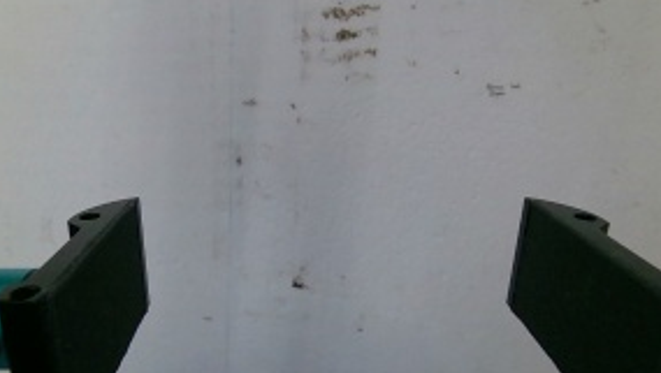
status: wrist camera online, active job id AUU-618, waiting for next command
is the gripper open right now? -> yes, it's open
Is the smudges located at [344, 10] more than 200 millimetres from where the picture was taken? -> yes
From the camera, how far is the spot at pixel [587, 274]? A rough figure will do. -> 88 millimetres
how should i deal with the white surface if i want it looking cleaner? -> wipe it gently with a damp cloth, going over the dirty spots without pressing too hard.
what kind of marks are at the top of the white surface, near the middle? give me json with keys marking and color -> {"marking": "rows of short smudgy streaks", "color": "brown"}
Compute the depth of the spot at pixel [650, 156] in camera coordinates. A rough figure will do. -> 263 millimetres
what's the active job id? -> AUU-618
